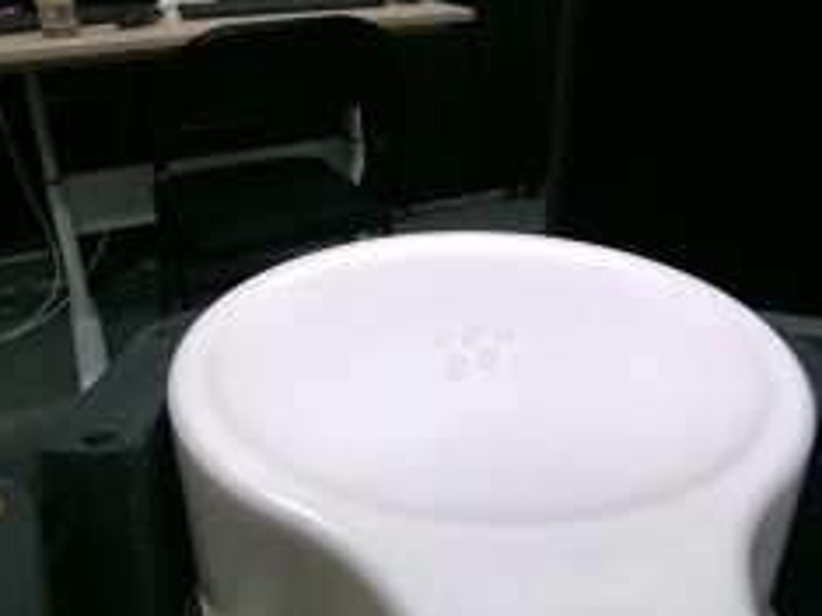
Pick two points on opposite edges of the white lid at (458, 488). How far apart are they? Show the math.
Real size ≈ 5.5 cm
Opposite edges: (183, 488), (799, 488)
Size in pixels = 799 - 183 = 616 px
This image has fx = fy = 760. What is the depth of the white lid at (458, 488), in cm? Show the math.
Depth = focal length × real size / size in pixels = 760 × 5.5 / 616 = 6.8 cm
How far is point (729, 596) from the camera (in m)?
0.05
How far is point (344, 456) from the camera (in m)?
0.07
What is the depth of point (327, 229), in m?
1.53
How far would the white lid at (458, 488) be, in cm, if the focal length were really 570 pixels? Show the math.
Depth = focal length × real size / size in pixels = 570 × 5.5 / 616 = 5.1 cm
